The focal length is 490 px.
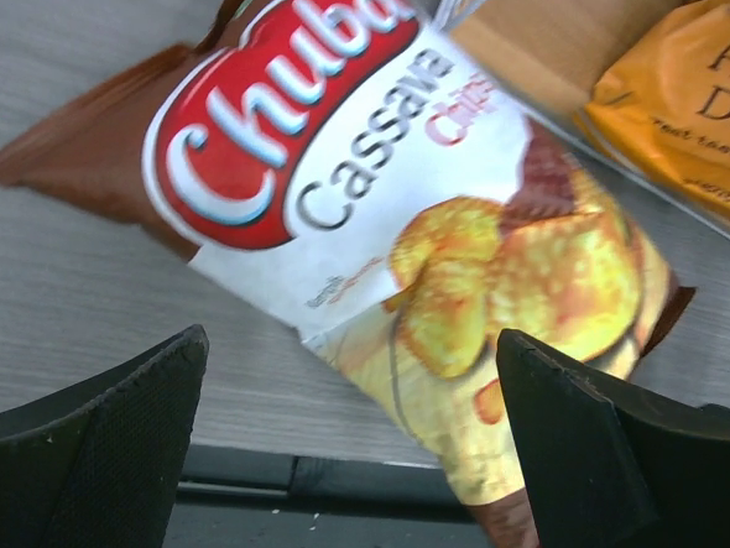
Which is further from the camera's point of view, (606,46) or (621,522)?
(606,46)

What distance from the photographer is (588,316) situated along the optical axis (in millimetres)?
179

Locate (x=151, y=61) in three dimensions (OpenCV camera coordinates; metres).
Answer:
(-0.080, -0.080, 0.183)

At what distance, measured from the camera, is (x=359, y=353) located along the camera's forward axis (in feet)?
0.69

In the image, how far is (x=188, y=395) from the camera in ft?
0.43

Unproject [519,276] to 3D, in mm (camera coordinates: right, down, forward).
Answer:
(58, 1, 182)

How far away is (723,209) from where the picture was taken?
0.791ft

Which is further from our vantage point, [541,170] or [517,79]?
[517,79]

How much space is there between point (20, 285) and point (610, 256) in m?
0.24

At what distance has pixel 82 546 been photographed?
8.0 cm

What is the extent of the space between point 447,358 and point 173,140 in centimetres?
12.4

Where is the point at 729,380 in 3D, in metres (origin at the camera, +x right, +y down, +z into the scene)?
(0.267, 0.078, 0.349)

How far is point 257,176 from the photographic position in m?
0.16

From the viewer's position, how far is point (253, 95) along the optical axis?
0.16 metres

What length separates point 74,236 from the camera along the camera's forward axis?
0.22 metres

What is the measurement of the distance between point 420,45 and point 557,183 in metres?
0.07

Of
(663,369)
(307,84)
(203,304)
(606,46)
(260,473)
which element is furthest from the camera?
(663,369)

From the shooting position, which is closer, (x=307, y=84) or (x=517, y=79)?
(x=307, y=84)

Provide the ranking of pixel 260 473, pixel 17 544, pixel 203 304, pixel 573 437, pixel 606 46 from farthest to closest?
1. pixel 606 46
2. pixel 260 473
3. pixel 203 304
4. pixel 573 437
5. pixel 17 544

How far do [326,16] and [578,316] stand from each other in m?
0.14

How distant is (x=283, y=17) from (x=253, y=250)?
81 mm

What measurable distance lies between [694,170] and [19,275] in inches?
12.88

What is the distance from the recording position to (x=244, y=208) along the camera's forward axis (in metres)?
0.16
